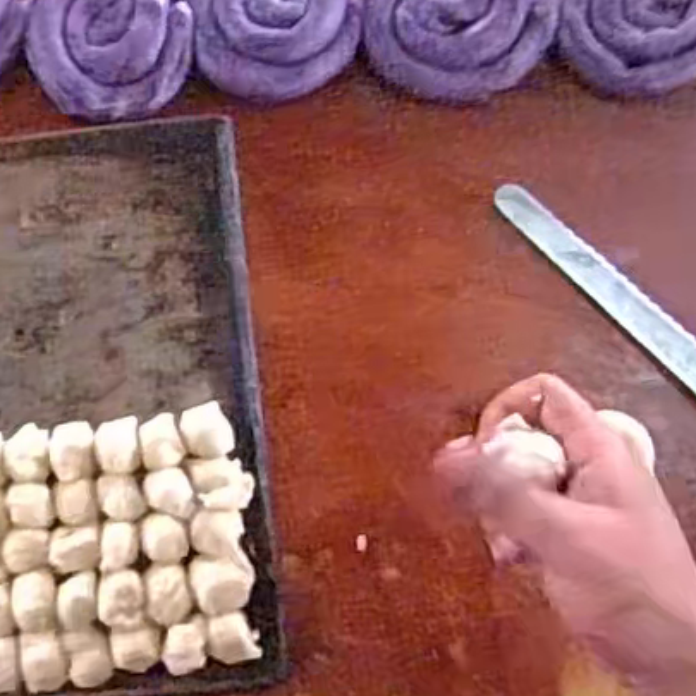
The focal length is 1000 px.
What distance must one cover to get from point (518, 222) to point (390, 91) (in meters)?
0.120

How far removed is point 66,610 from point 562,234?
0.374 meters

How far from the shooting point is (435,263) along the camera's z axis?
26.11 inches

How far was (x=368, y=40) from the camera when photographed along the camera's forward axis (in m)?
0.663

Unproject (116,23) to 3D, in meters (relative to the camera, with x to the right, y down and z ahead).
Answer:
(-0.152, -0.214, 0.628)

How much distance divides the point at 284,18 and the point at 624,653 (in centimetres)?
41.7

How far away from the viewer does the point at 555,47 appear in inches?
26.46

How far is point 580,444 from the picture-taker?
1.513 feet

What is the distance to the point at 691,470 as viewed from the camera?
2.102 feet

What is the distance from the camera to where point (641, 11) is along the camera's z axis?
66.9 centimetres

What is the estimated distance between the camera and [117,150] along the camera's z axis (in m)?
0.639

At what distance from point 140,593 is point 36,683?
0.073 meters

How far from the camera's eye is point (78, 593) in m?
0.543

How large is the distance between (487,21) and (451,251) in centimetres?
15.2

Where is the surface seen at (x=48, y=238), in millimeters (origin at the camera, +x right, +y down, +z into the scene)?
(-201, -74, 649)

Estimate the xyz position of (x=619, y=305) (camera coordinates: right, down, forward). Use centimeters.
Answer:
(16.1, -2.8, 63.9)

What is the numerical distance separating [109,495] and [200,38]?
11.78 inches

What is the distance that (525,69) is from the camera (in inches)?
26.41
